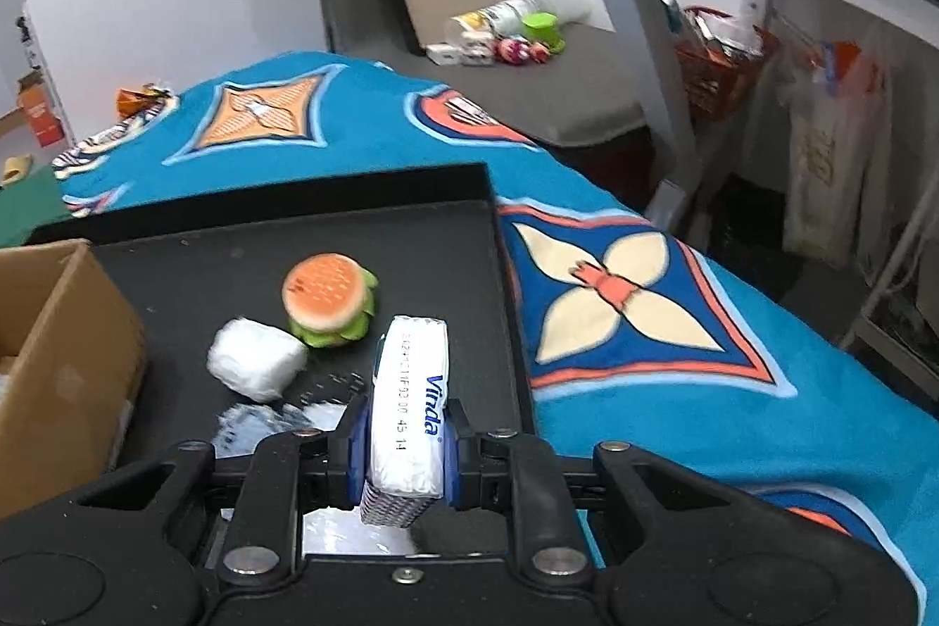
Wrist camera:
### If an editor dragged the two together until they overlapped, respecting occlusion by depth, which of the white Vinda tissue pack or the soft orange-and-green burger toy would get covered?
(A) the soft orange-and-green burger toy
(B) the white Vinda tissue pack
A

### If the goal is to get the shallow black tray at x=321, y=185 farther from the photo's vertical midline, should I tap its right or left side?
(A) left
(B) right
B

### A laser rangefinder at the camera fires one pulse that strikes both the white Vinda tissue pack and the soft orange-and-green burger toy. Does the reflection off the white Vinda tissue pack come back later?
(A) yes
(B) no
B

